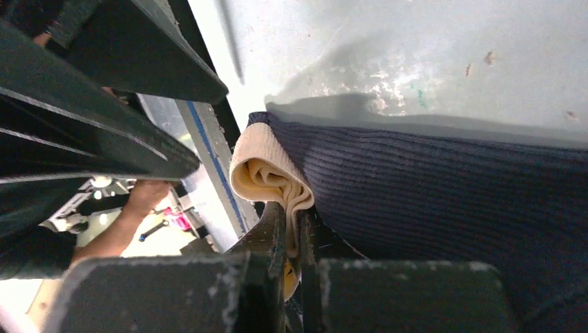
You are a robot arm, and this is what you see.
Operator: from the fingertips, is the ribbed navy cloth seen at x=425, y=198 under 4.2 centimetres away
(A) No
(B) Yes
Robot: (A) No
